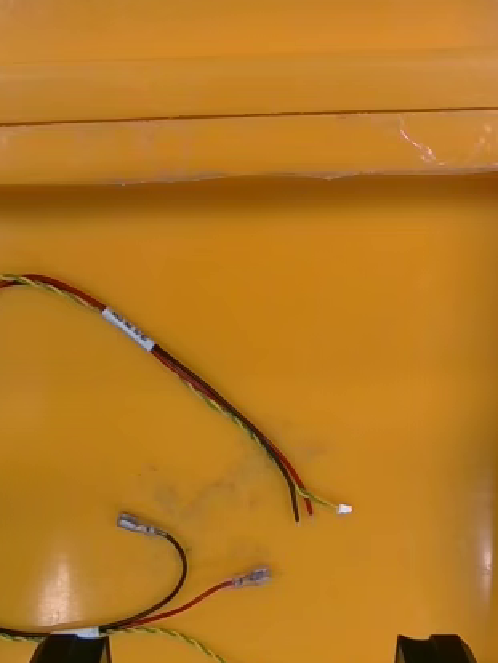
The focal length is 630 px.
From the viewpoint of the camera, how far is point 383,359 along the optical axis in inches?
9.99

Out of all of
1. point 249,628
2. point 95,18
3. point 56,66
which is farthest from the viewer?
point 249,628

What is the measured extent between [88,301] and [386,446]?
0.441ft

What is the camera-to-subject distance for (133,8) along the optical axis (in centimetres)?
22.1

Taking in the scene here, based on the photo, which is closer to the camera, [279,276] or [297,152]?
[297,152]

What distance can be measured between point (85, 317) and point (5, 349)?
0.115 ft

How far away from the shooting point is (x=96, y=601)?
0.281m

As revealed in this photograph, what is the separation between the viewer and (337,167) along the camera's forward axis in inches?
6.82

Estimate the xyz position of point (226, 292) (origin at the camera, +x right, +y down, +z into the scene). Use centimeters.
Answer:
(-0.9, -1.5, 24.6)

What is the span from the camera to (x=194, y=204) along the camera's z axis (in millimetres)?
237

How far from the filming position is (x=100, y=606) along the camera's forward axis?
28.2cm

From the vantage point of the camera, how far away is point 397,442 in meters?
0.263

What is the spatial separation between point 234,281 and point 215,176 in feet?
0.244

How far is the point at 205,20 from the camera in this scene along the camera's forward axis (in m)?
0.222

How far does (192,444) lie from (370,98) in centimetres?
15.3

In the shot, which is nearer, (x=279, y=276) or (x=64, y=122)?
(x=64, y=122)

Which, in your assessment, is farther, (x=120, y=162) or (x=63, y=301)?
(x=63, y=301)

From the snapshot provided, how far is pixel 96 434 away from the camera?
26.0 centimetres

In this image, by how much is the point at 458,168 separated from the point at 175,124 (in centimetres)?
7.8

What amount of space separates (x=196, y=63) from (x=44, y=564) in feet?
0.715

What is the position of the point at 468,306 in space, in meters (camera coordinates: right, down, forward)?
(0.087, -0.010, 0.249)

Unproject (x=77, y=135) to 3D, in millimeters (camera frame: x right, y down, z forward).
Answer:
(-46, -52, 171)

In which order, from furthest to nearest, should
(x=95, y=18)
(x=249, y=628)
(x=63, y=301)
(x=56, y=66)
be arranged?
(x=249, y=628)
(x=63, y=301)
(x=95, y=18)
(x=56, y=66)
